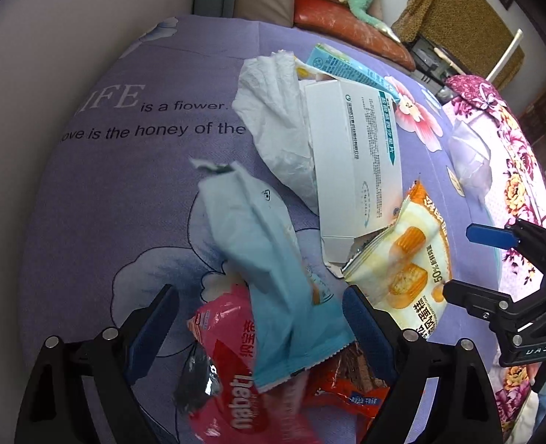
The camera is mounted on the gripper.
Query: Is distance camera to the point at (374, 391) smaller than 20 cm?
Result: yes
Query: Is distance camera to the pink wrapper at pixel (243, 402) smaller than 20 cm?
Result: yes
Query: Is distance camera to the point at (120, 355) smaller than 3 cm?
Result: no
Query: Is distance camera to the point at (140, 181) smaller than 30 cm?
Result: yes
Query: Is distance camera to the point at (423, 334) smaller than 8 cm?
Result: no
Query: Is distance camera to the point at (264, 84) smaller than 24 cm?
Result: yes
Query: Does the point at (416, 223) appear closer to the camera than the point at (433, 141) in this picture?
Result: yes
